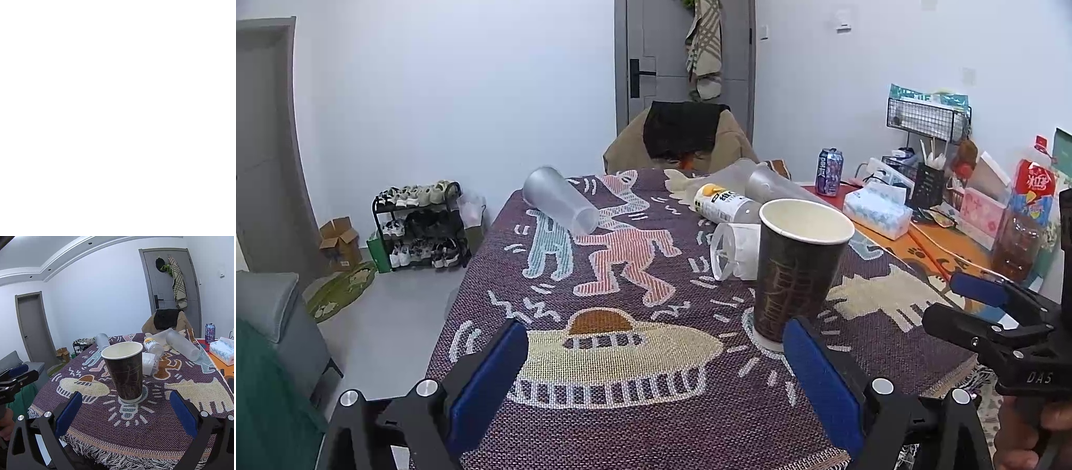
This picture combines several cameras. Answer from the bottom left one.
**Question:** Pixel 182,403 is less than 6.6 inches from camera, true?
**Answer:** Yes.

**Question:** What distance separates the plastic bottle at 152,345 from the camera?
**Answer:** Estimated at 16.7 inches.

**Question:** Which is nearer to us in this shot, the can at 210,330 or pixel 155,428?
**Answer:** Pixel 155,428 is in front.

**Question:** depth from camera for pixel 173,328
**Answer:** Roughly 38.6 inches.

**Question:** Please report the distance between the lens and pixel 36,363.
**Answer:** It's about 59.2 inches away.

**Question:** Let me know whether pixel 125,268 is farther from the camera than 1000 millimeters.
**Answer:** Yes.

